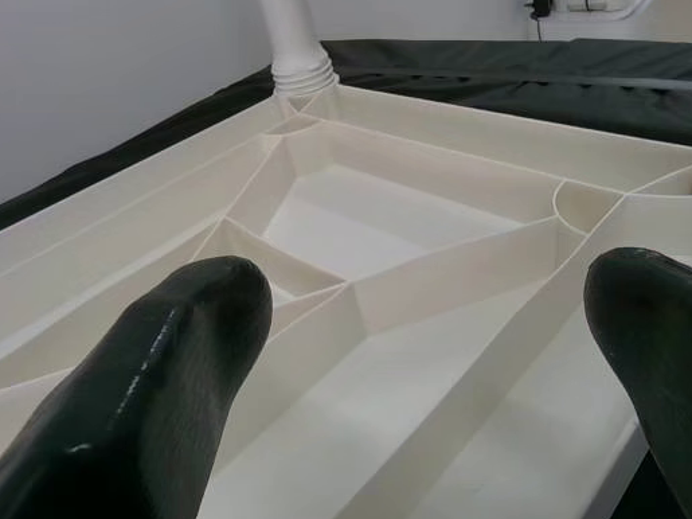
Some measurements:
Need to know the nearer one: the point at (522,242) or the point at (297,273).
point at (522,242)
Please tell me the depth of the point at (179,319) as seen from the camera. [inches]
2.9
distance from camera to the point at (311,201) in inches?
14.4
